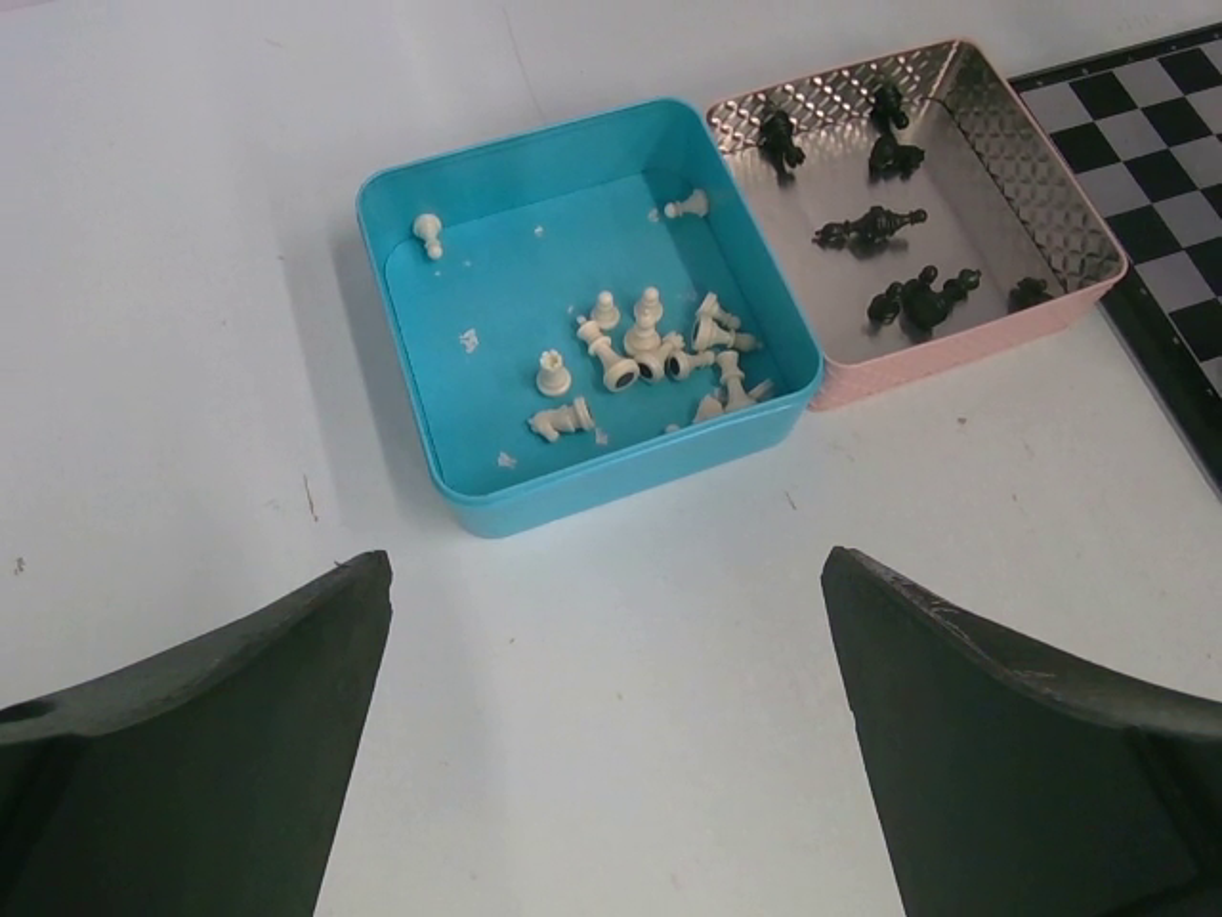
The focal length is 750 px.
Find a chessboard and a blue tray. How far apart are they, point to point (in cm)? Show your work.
Chessboard: at (1131, 115), depth ~ 44.4 cm
Blue tray: at (548, 211), depth ~ 42.6 cm
Difference in the image plane ~ 35.4 cm
Depth difference = 44.4 - 42.6 = 1.8 cm
Distance = sqrt(difference in the image plane**2 + depth difference**2) = sqrt(35.4**2 + 1.8**2) = 35.4 cm
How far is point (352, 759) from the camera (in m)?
0.125
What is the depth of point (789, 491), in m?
0.376
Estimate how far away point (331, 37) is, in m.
0.474
